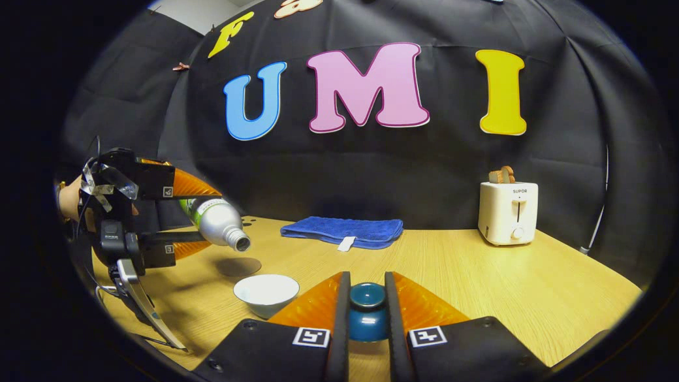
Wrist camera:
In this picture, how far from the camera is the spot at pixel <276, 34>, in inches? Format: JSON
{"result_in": 25.3}
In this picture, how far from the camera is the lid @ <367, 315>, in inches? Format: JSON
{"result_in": 3.9}
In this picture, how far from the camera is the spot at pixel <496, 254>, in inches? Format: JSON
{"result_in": 12.8}
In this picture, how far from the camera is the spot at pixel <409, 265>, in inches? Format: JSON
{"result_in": 14.7}
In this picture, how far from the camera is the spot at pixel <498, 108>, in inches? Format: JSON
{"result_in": 15.8}
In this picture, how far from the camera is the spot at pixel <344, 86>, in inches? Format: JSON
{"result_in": 23.1}
